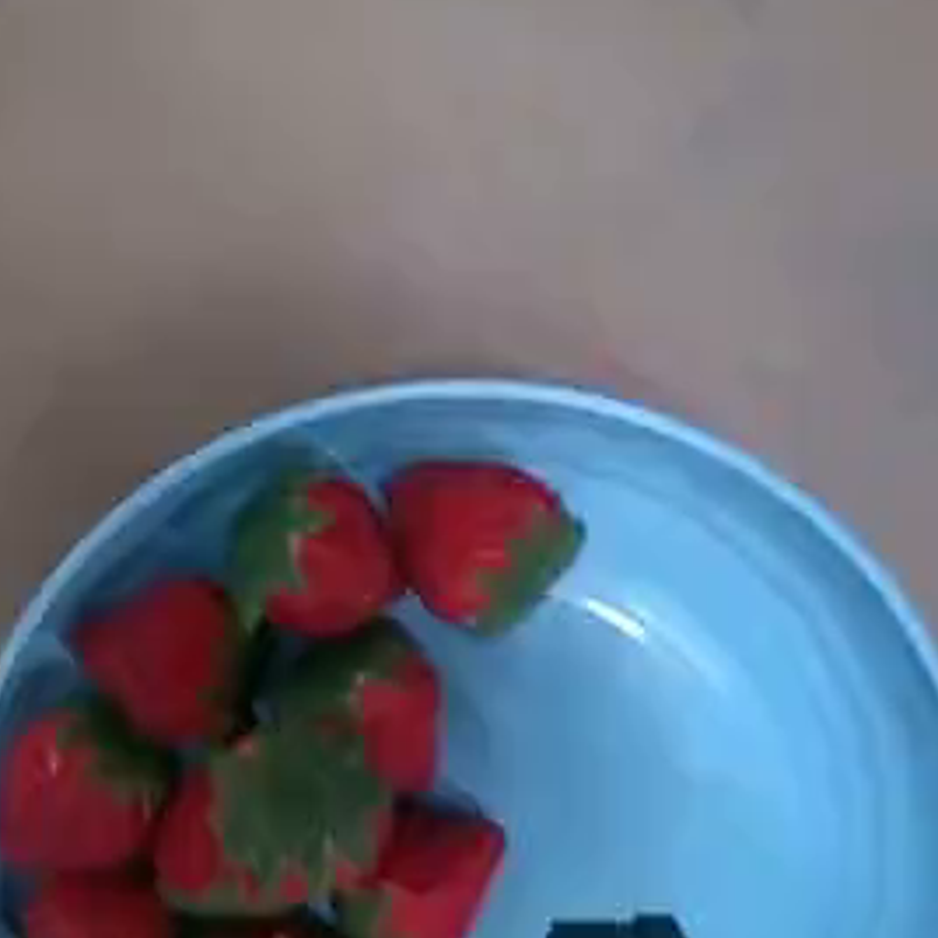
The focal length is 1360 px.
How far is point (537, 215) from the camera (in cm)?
26.0
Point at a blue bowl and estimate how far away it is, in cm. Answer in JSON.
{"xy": [722, 736], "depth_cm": 27.1}
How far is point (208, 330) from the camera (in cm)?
26.7
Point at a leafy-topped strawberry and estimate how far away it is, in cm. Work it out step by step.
Location: (309, 554)
Endpoints: (281, 478), (332, 630)
Size in pixels = √((332 − 281)² + (630 − 478)²) = 160 px
True size ≈ 2.9 cm
Distance from the camera = focal length × true size / size in pixels = 1360 × 2.9 / 160 = 24.6 cm
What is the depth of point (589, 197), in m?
0.26
